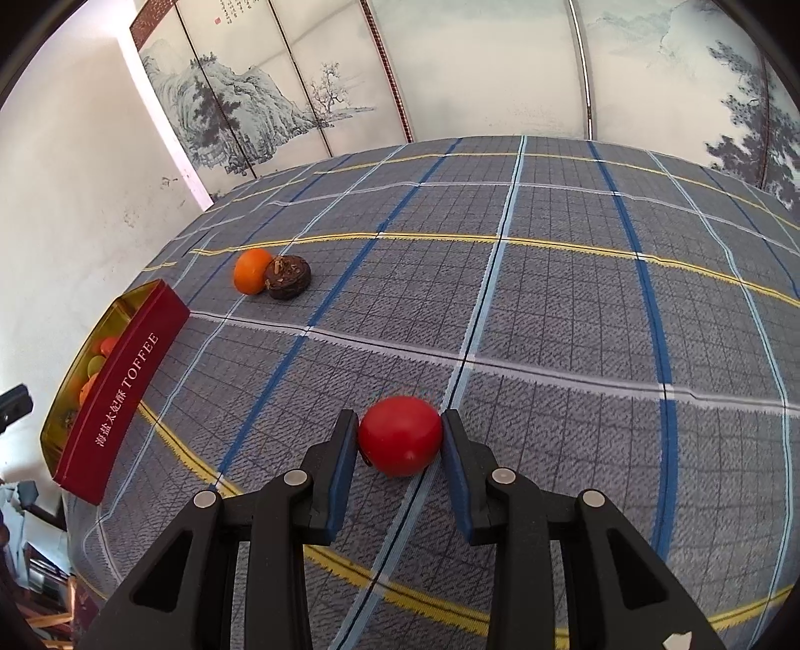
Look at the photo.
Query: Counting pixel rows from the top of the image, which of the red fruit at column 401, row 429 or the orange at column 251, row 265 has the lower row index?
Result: the orange
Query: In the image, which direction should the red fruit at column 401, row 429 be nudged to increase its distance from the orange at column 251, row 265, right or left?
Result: right
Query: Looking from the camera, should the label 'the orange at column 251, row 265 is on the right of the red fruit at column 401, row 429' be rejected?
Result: yes
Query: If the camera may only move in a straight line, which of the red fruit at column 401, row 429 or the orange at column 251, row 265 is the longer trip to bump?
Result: the orange
